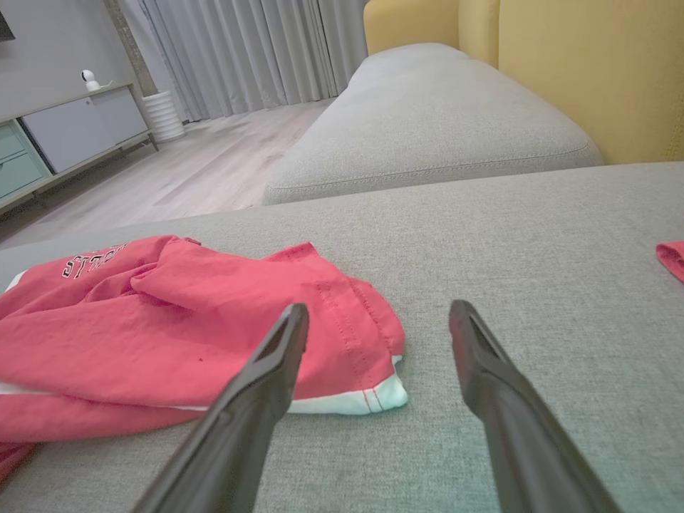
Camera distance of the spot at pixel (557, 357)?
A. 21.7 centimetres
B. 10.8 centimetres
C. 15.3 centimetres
C. 15.3 centimetres

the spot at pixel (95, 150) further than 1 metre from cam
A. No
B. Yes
B. Yes

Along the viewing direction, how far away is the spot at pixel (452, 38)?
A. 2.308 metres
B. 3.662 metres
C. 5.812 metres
A. 2.308 metres

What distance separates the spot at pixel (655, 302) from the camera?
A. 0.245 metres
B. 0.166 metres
B. 0.166 metres

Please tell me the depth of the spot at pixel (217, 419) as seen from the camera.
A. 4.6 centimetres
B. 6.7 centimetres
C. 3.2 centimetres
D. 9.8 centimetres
B. 6.7 centimetres

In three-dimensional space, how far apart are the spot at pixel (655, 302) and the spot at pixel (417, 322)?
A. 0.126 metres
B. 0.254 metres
A. 0.126 metres

